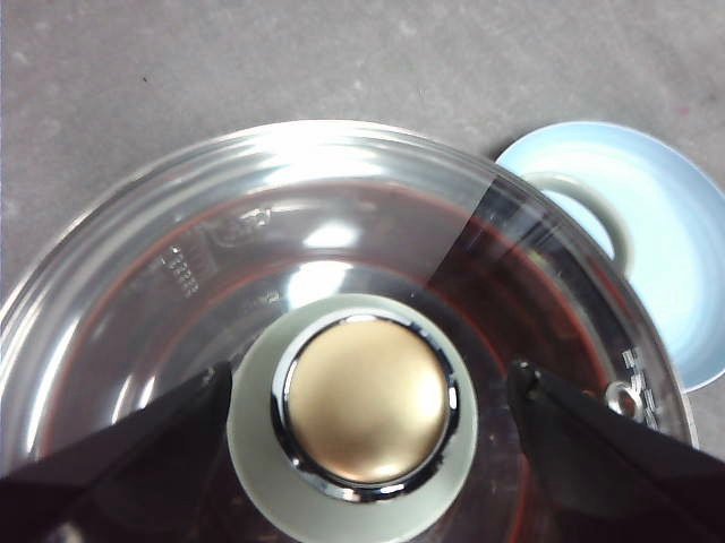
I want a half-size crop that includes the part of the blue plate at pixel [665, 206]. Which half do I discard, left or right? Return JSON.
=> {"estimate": "left"}
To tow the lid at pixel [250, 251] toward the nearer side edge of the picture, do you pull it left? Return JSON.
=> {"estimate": "yes"}
